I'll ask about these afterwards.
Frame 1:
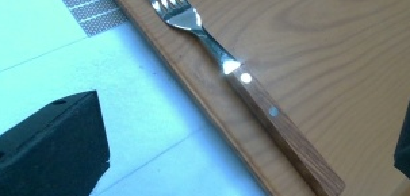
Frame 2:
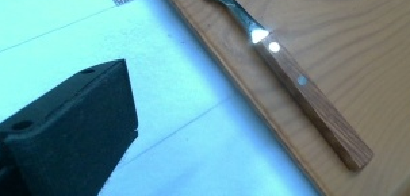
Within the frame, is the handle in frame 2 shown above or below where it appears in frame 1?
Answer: above
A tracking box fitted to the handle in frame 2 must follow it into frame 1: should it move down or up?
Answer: down
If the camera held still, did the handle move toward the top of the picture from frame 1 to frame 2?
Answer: yes
